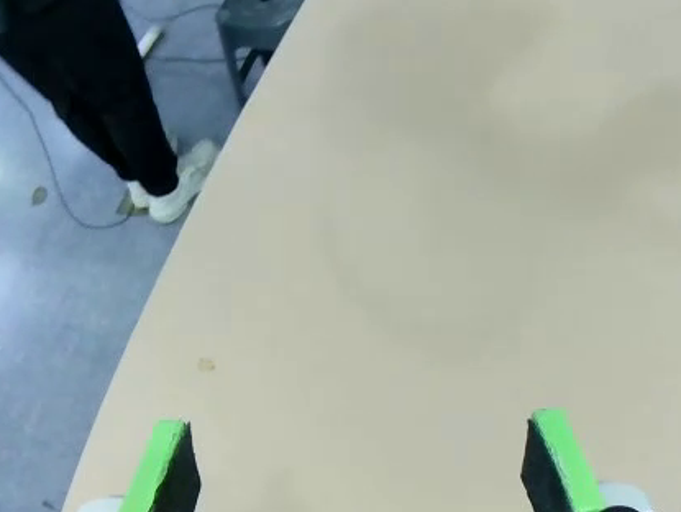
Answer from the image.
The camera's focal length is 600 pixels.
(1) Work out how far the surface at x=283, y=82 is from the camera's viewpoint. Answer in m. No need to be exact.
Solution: Roughly 0.78 m.
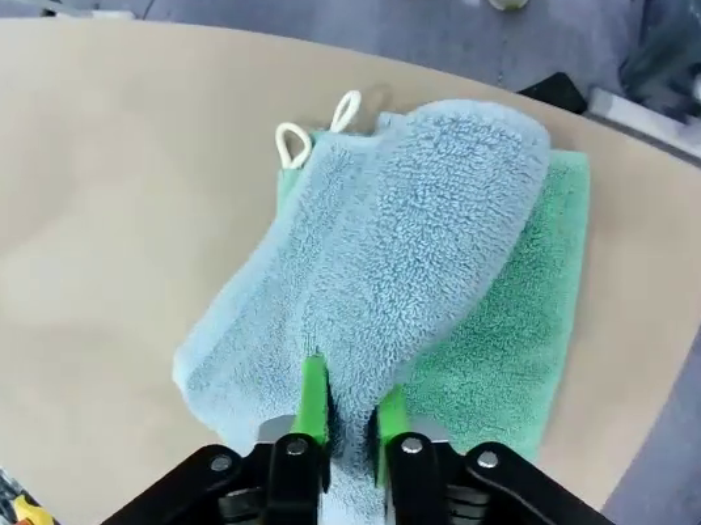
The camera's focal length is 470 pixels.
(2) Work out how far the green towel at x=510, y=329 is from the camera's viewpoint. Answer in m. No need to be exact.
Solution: Roughly 0.25 m.
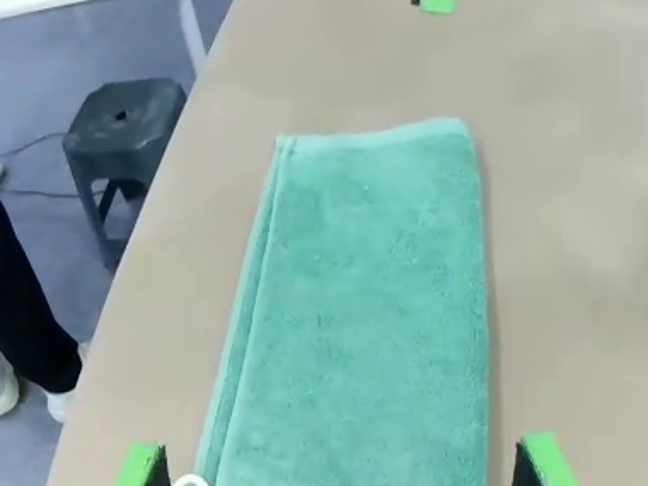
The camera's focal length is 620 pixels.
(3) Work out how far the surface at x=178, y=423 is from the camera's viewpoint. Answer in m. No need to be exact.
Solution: Roughly 0.39 m.
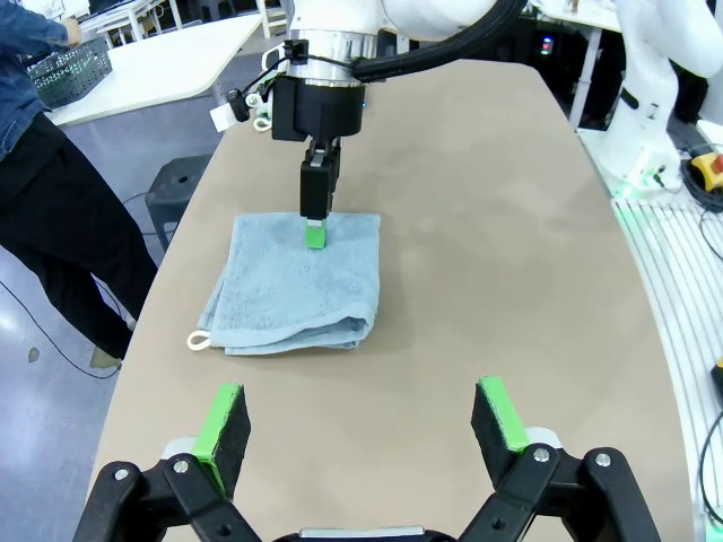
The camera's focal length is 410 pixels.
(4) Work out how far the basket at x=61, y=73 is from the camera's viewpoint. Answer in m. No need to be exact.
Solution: Roughly 0.85 m.
